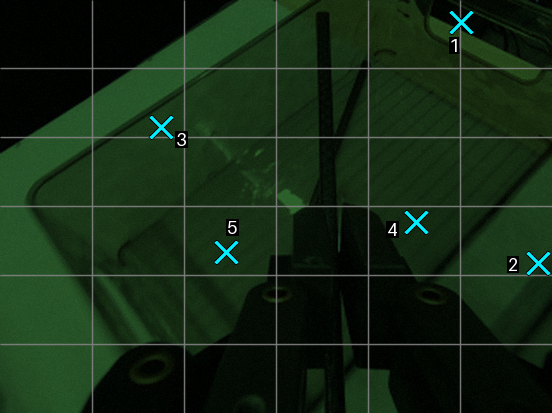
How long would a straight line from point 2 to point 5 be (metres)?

About 0.178 metres

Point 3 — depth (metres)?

About 0.207 metres

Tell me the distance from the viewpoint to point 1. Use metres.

About 0.232 metres

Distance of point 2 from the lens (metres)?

About 0.199 metres

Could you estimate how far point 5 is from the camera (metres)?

About 0.232 metres

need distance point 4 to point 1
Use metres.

About 0.132 metres

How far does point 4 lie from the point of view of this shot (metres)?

About 0.220 metres

